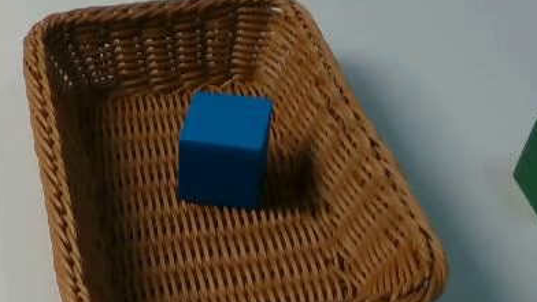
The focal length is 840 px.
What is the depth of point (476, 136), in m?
0.60
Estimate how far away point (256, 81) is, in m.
0.62
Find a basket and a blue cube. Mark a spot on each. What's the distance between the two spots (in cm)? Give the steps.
Basket: at (376, 195), depth ≈ 48.2 cm
Blue cube: at (226, 146), depth ≈ 50.0 cm
Gap in the image plane ≈ 8.9 cm
Depth gap = 50.0 - 48.2 = 1.8 cm
Straight-line distance = √(gap in the image plane² + depth gap²) = √(8.9² + 1.8²) = 9.1 cm
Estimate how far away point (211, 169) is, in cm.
51.5
